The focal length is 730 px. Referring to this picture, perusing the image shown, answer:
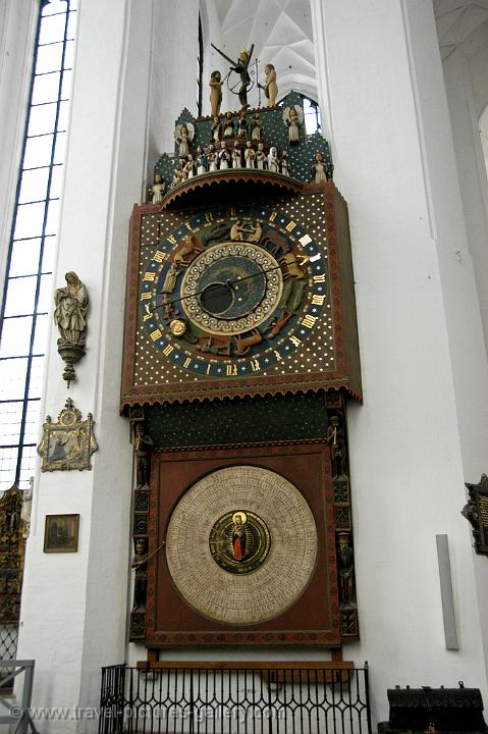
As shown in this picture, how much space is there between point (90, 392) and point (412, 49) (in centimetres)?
614

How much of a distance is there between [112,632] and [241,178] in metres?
5.31

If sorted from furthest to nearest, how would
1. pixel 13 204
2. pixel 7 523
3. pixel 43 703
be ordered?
pixel 13 204, pixel 7 523, pixel 43 703

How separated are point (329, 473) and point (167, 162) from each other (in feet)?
15.8

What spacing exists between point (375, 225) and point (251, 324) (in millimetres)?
2033

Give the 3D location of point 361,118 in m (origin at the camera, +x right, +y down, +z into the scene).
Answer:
(1.53, -3.23, 9.48)

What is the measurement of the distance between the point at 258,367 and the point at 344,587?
253 cm

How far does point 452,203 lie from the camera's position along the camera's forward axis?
9.46 metres

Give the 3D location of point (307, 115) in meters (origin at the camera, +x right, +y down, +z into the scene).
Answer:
(1.59, -6.33, 18.36)

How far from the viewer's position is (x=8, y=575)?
30.9 feet

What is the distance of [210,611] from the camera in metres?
7.81

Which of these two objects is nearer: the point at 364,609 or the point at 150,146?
the point at 364,609

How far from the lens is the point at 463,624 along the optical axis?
7.19 meters

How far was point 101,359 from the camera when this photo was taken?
854cm

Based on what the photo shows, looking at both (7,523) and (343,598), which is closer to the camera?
(343,598)

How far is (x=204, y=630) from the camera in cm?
774

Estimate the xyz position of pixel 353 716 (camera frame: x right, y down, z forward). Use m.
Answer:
(1.08, 3.45, 7.20)

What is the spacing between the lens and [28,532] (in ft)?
26.7

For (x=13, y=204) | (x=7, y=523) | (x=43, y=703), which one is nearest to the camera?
(x=43, y=703)

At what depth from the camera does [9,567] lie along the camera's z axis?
9.48 meters

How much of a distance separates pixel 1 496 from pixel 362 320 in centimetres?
540

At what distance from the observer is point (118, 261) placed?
9.13 m

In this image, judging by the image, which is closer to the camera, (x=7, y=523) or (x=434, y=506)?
(x=434, y=506)
